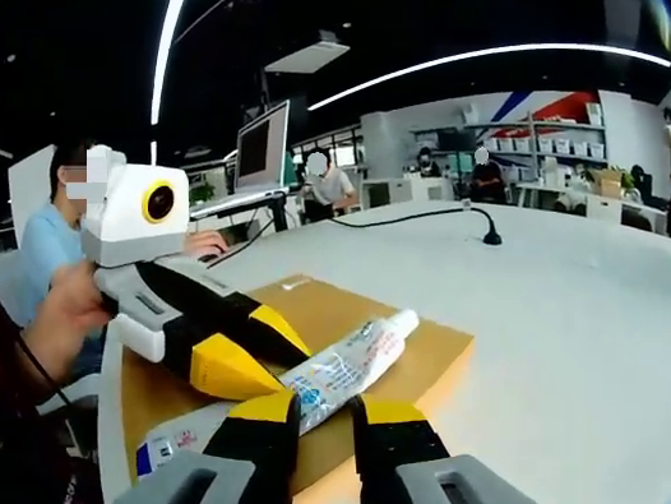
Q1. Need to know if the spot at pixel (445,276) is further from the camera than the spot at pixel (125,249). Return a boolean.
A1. true

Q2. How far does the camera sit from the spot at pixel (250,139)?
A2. 83.2 centimetres

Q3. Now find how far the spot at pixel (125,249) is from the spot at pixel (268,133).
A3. 71.8 centimetres

